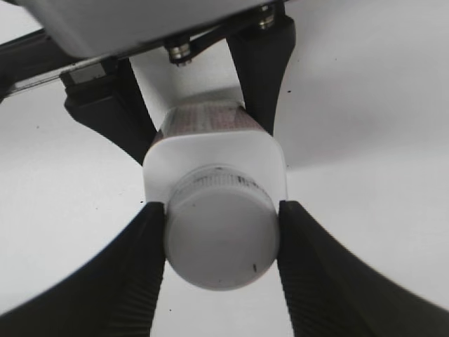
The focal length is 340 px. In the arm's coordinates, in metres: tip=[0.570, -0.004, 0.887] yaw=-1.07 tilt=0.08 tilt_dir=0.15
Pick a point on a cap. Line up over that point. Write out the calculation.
Cap: pixel (221, 241)
Where the gripper would land: (222, 228)
Error right in the image ≈ -0.001 m
Error up in the image ≈ 0.002 m
Image right, in the arm's axes = (cos(yaw), sin(yaw)) = (cos(-1.07), sin(-1.07)) = (0.480, -0.877)
Image up, in the arm's axes = (-sin(yaw), cos(yaw)) = (0.877, 0.480)
Move = error right * image right + error up * image up = -0.001 * (0.480, -0.877) + 0.002 * (0.877, 0.480) = (0.001, 0.002) m
Target = tip + move = (0.570, -0.004) + (0.001, 0.002) = (0.571, -0.002) m
Distance to move = sqrt(0.001^2 + 0.002^2) = 0.002 m
Already lined up (within 0.02 m)? 0.002 < 0.02, so yes
